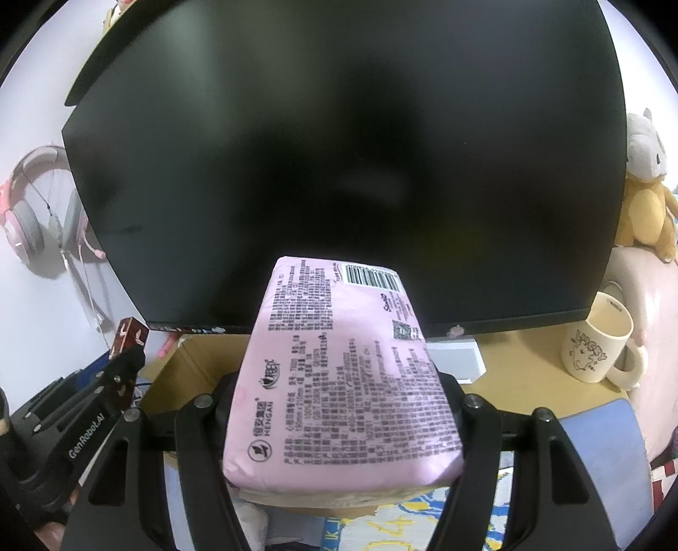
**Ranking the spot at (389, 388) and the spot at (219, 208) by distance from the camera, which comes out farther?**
The spot at (219, 208).

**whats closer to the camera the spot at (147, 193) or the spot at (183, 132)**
The spot at (183, 132).

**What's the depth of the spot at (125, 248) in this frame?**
9.8 inches.

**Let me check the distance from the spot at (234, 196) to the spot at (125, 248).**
7.8 inches.

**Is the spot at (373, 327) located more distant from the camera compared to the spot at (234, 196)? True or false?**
False.

